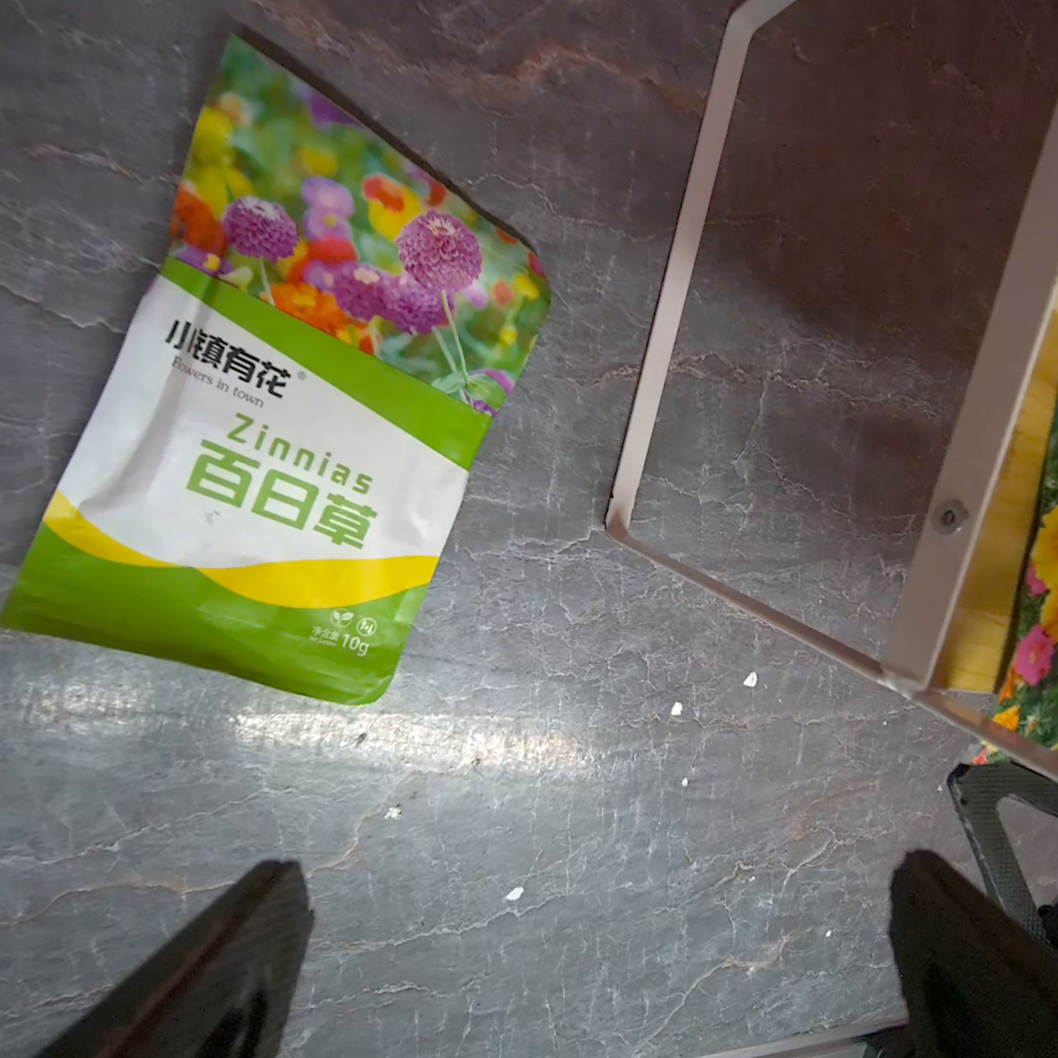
Tip to tip, the zinnia packet near (340, 313) measures about 6.8 inches.
The zinnia packet near (340, 313) has a depth from the camera of 8.0 inches.
